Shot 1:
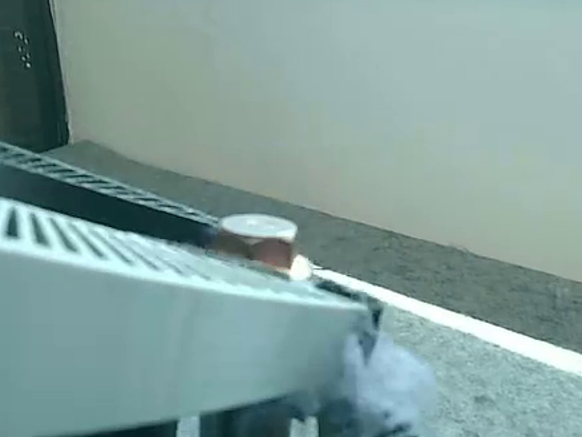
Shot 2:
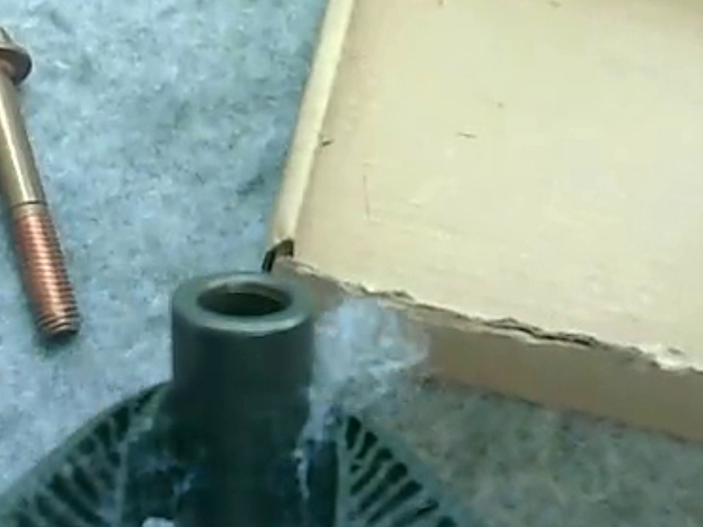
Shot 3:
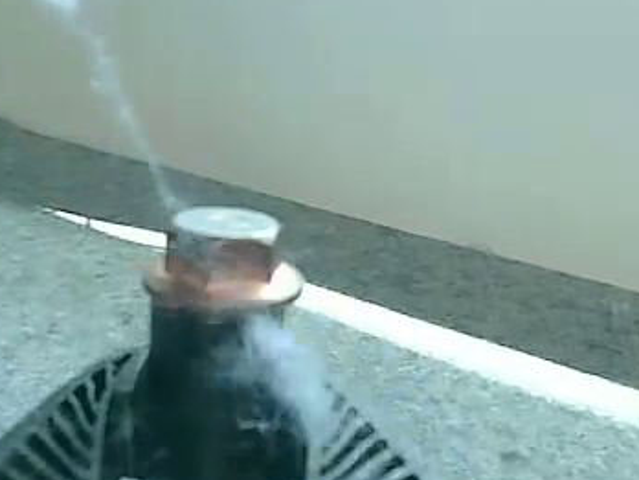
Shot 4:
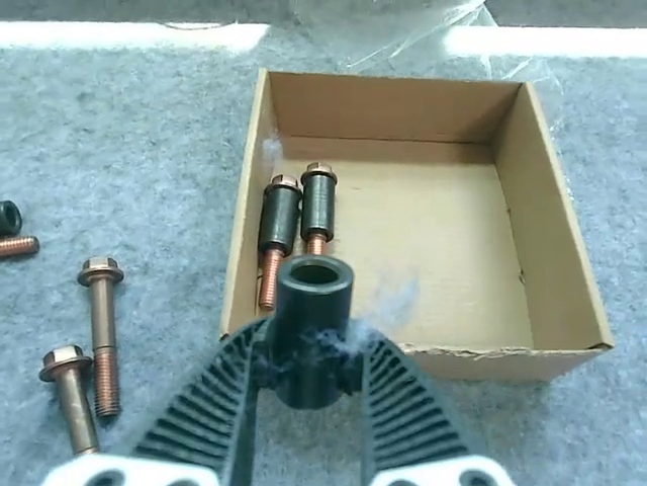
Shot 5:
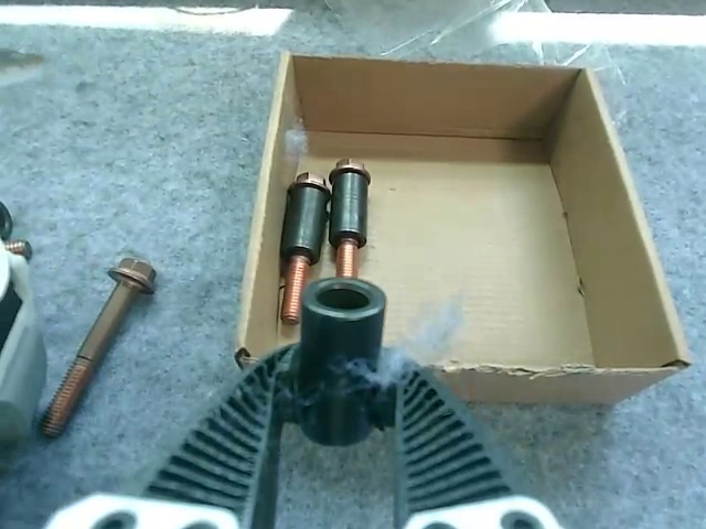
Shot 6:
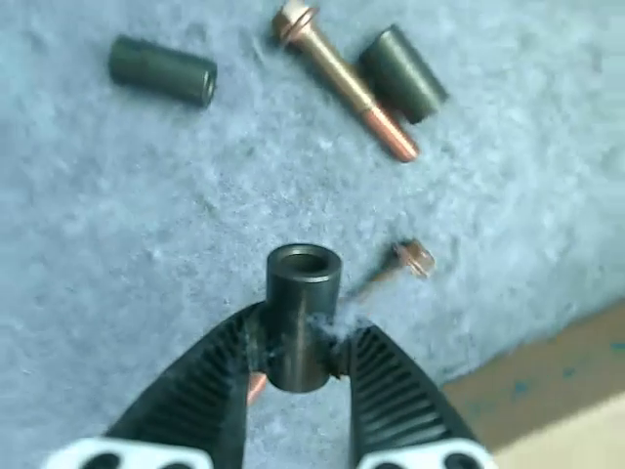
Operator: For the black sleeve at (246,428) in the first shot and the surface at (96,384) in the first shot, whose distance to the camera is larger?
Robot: The black sleeve at (246,428) in the first shot, I'd say.
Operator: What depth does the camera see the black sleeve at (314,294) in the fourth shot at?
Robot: Maybe 0.106 metres.
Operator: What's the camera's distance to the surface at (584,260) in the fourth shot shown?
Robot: About 0.195 metres.
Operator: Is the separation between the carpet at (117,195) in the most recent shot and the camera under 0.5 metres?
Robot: yep
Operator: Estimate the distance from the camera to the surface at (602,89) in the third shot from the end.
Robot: Approximately 0.333 metres.
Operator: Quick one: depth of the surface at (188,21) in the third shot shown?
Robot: It's about 0.586 metres away.
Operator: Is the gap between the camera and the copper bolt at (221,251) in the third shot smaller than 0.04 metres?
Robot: nope
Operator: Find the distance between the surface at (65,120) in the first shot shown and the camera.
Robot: Close to 0.789 metres.
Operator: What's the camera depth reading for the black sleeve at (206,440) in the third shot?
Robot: 0.109 metres or so.
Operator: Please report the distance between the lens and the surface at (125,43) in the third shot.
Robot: 0.625 metres.
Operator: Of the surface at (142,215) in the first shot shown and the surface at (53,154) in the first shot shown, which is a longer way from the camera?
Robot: That's the surface at (53,154) in the first shot shown.
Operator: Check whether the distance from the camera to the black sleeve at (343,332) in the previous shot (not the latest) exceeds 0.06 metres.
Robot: yep
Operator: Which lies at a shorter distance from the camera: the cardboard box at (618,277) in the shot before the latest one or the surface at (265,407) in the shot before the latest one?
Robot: The surface at (265,407) in the shot before the latest one is nearer the lens.
